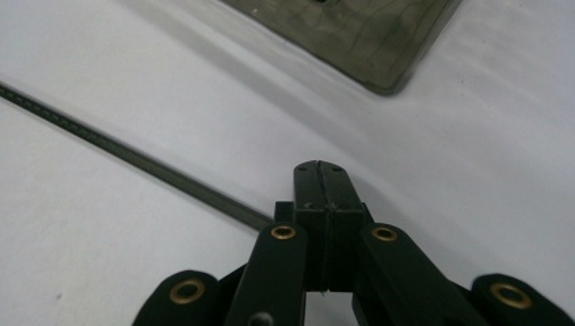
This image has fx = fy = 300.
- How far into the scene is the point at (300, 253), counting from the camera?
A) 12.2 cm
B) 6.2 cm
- B
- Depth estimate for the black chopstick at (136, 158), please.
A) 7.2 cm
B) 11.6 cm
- B
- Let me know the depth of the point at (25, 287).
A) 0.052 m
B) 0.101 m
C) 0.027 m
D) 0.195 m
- B
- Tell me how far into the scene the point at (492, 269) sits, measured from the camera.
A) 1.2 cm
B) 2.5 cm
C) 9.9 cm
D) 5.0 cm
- C
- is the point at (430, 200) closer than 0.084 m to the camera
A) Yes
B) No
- B
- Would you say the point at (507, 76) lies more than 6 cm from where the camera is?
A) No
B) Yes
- B
